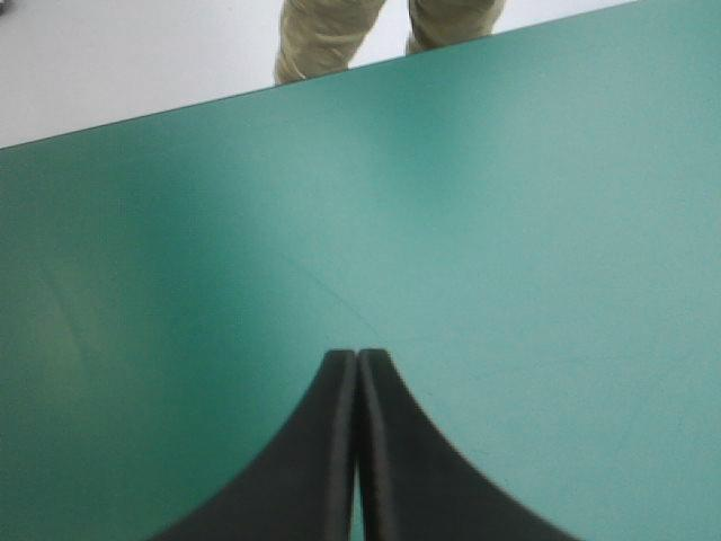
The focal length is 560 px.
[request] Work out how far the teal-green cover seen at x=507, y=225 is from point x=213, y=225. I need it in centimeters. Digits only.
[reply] 28.3
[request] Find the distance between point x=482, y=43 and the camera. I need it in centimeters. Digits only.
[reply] 64.5
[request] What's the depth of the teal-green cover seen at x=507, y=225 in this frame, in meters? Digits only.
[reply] 0.536
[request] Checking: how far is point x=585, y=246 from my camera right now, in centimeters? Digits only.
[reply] 52.4
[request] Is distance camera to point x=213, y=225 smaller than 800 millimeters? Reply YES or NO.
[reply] YES
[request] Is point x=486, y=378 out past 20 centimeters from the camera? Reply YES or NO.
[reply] YES
